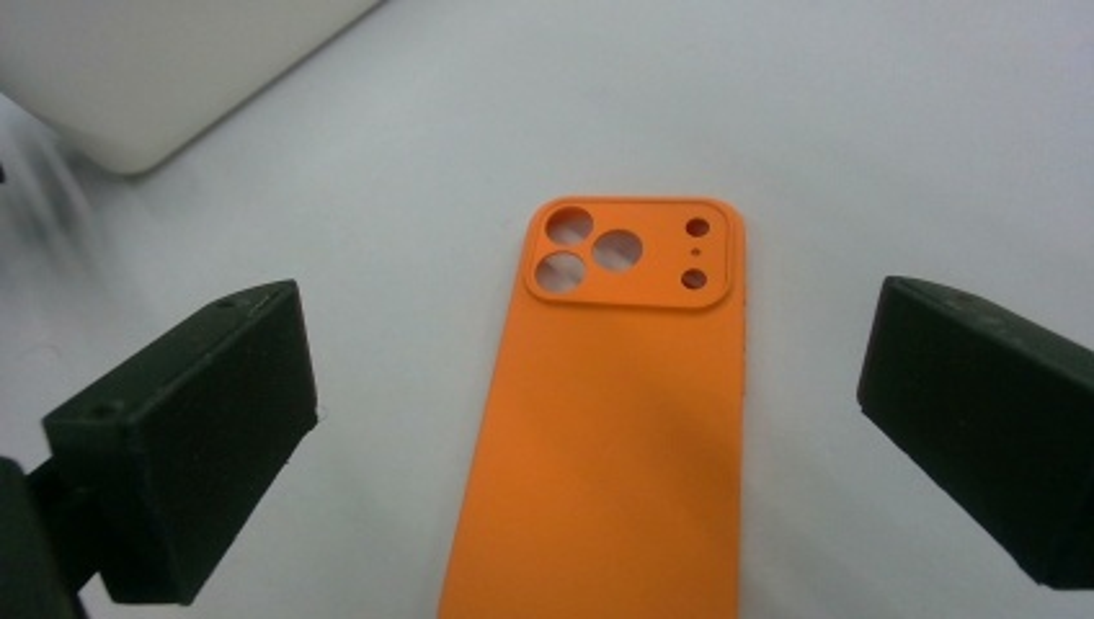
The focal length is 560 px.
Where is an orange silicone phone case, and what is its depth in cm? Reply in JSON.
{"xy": [597, 535], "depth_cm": 14.6}
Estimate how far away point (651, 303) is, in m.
0.174
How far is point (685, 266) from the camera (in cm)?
17.8
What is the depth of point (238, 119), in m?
0.290
